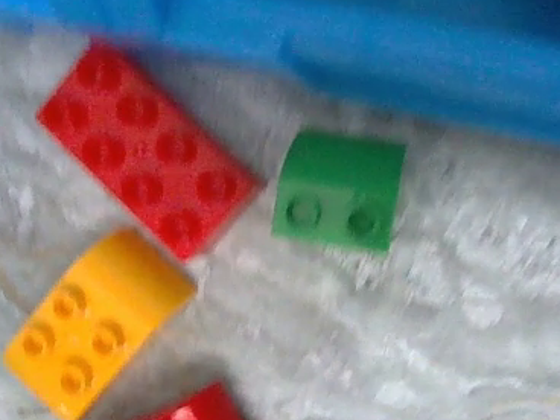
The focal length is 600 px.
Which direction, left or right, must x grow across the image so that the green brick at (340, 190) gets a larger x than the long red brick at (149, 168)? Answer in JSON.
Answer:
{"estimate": "right"}
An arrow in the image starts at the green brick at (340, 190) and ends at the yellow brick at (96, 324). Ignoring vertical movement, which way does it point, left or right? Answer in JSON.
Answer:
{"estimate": "left"}
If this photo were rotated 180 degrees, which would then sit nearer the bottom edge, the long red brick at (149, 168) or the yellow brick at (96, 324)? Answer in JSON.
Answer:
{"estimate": "the long red brick"}
